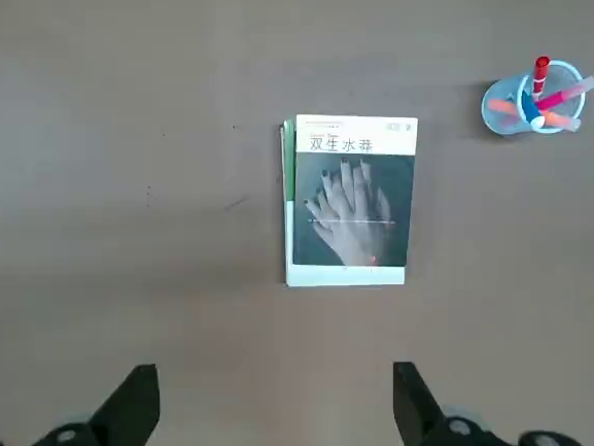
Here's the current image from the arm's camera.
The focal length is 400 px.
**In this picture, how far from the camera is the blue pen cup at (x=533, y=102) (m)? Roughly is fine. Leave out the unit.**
0.53

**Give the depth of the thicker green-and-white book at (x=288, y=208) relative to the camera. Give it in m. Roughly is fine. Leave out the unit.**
0.57

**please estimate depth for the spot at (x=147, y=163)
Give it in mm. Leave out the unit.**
596

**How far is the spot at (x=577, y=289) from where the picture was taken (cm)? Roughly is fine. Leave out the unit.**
65

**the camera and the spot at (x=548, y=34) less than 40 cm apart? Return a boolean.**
false

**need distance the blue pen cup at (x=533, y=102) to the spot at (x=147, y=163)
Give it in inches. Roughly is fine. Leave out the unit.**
22

